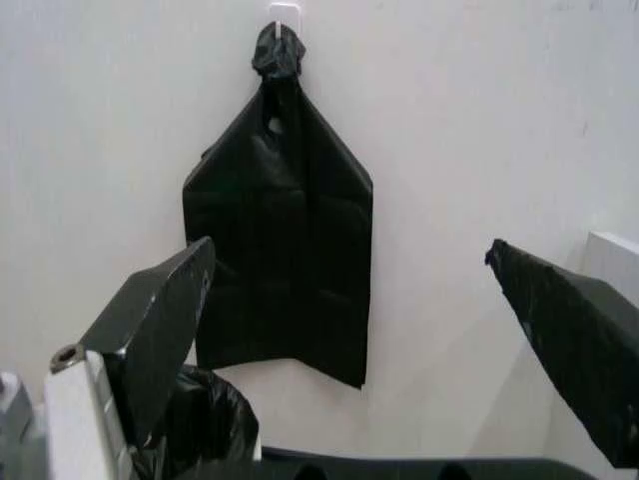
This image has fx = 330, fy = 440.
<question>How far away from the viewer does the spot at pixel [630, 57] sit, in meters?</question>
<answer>roughly 0.435 meters</answer>
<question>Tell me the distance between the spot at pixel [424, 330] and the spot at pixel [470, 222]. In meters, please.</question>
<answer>roughly 0.155 meters</answer>
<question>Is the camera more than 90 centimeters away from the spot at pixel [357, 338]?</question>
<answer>no</answer>
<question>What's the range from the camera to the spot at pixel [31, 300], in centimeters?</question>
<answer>roughly 63.7 centimeters</answer>
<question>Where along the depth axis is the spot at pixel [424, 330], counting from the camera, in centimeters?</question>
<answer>roughly 55.0 centimeters</answer>
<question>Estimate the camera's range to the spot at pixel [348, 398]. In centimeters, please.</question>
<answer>roughly 59.6 centimeters</answer>
